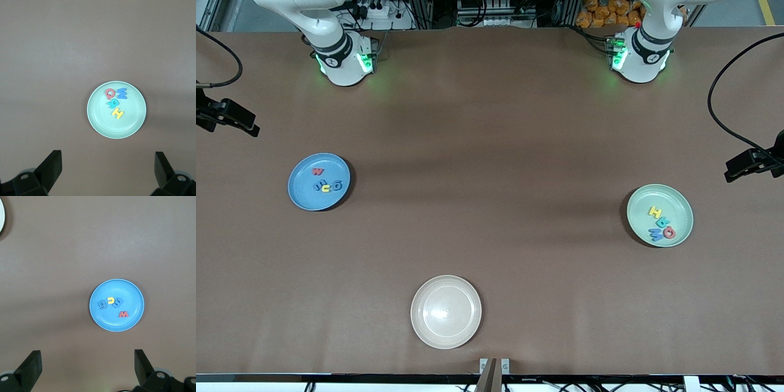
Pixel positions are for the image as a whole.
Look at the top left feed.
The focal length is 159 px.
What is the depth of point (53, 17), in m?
0.520
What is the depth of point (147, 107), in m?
0.560
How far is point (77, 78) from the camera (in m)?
0.547
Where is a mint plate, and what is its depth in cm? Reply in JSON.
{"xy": [96, 119], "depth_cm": 55.7}
